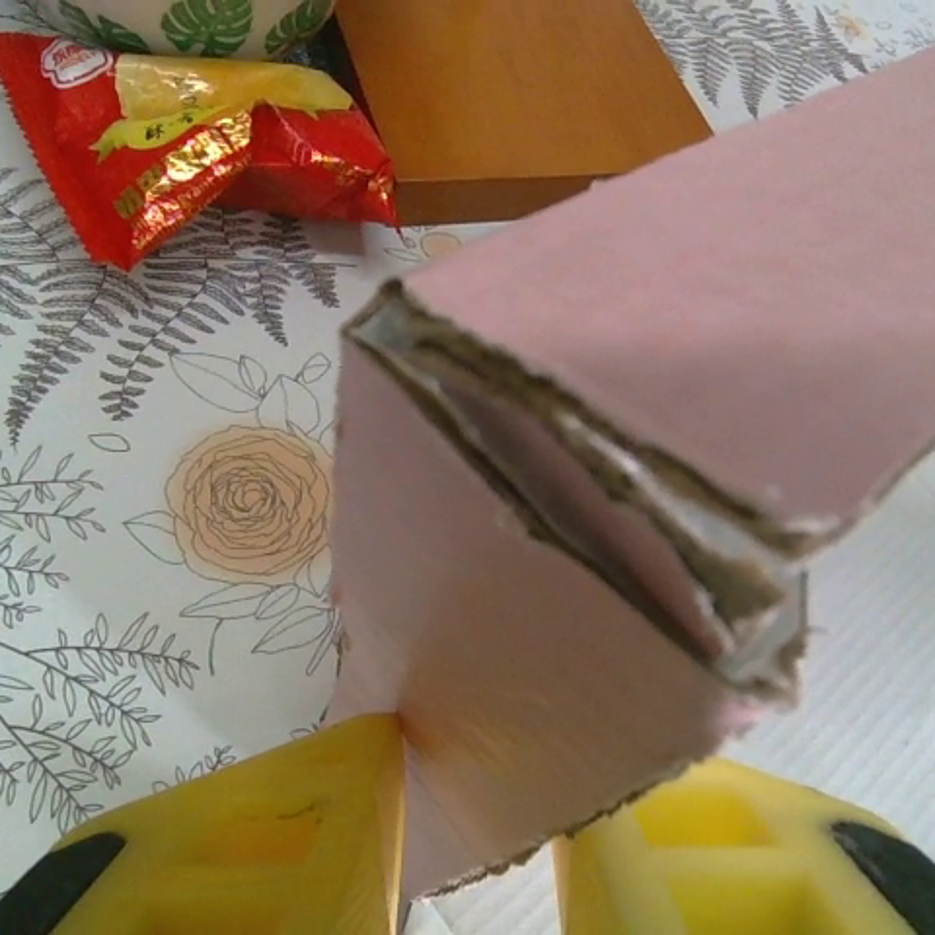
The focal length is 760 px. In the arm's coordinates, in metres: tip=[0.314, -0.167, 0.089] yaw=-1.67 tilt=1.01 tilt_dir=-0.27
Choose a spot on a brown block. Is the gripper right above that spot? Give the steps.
Brown block: at (505, 88)
Spot straight below the gripper: (477, 746)
Offset right in the image ≈ 0.025 m
Offset up in the image ≈ 0.212 m
Image right, in the arm's axes = (cos(yaw), sin(yaw)) = (cos(-1.67), sin(-1.67)) = (-0.099, -0.995)
Image up, in the arm's axes = (-sin(yaw), cos(yaw)) = (0.995, -0.099)
Move = offset right × image right + offset up × image up = 0.025 × (-0.099, -0.995) + 0.212 × (0.995, -0.099) = (0.208, -0.046) m
New position = tip + move = (0.314, -0.167) + (0.208, -0.046) = (0.522, -0.213) m
Distance to move = √(0.208² + (-0.046)²) = 0.213 m
Lined up (within 0.02 m)? 0.213 ≥ 0.02, so no
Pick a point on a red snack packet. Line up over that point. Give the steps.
Red snack packet: at (186, 147)
Spot straight below the gripper: (477, 746)
Offset right in the image ≈ -0.060 m
Offset up in the image ≈ 0.139 m
Image right, in the arm's axes = (cos(yaw), sin(yaw)) = (cos(-1.67), sin(-1.67)) = (-0.099, -0.995)
Image up, in the arm's axes = (-sin(yaw), cos(yaw)) = (0.995, -0.099)
Move = offset right × image right + offset up × image up = -0.060 × (-0.099, -0.995) + 0.139 × (0.995, -0.099) = (0.144, 0.046) m
New position = tip + move = (0.314, -0.167) + (0.144, 0.046) = (0.458, -0.121) m
Distance to move = √(0.144² + 0.046²) = 0.151 m
Lined up before the move (within 0.02 m)? 0.151 ≥ 0.02, so no
